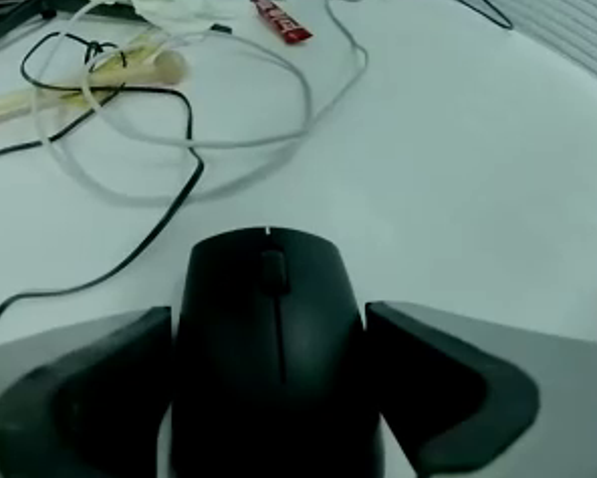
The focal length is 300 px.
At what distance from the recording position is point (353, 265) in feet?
0.453

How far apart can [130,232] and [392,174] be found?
0.466 ft

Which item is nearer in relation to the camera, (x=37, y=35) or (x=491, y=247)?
(x=491, y=247)

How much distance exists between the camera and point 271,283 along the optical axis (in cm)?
10.9

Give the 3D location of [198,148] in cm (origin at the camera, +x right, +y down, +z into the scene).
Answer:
(-5.6, -4.9, 15.8)

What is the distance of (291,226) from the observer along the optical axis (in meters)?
0.143

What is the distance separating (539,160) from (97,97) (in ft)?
1.084

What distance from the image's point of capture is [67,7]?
0.198 meters

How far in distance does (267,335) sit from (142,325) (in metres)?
0.041

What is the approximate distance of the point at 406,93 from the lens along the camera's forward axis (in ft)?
0.738

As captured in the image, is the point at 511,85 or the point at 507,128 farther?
the point at 511,85

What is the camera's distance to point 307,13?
29.9 cm

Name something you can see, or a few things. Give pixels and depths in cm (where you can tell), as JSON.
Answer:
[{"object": "red packet", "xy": [279, 19], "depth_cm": 25.7}, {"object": "computer mouse", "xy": [275, 424], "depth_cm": 9.2}, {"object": "thin black cable", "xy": [152, 239]}]

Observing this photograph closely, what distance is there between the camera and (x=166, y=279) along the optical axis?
11.9cm

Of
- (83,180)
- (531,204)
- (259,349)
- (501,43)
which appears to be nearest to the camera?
(259,349)

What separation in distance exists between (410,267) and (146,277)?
0.115 m

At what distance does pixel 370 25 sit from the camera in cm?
30.4

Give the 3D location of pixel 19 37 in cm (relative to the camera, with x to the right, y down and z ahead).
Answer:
(-29.0, -19.0, 19.2)
